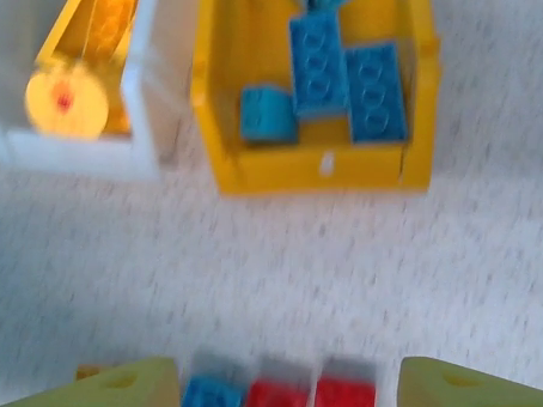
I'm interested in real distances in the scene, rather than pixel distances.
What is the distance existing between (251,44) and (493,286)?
216mm

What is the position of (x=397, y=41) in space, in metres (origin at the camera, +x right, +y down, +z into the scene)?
(0.079, -0.102, 0.291)

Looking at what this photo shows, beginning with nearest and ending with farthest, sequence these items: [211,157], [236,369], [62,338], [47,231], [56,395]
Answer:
[56,395]
[211,157]
[236,369]
[62,338]
[47,231]

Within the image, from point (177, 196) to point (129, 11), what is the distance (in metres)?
0.132

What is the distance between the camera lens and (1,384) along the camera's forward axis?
12.20 inches

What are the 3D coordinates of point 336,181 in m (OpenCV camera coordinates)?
(0.036, -0.012, 0.261)

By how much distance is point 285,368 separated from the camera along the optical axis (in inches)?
10.82

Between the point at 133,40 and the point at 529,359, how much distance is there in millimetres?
276

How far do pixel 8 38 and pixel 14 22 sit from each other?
1.2 cm

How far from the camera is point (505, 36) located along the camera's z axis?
292 millimetres

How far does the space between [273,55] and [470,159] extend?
14.6cm

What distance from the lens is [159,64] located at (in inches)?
10.31

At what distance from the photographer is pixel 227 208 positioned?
0.999 ft

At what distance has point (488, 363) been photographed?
0.253 m

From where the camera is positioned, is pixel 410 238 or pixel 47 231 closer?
pixel 410 238

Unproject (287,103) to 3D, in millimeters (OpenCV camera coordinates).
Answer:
(10, -61, 287)

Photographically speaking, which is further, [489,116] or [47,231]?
[47,231]

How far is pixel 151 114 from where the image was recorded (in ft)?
0.871

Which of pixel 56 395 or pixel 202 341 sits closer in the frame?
pixel 56 395

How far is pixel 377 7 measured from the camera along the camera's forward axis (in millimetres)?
310

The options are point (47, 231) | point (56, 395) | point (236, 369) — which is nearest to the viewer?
point (56, 395)

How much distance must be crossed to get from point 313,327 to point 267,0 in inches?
8.78

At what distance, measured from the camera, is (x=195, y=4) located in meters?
0.299
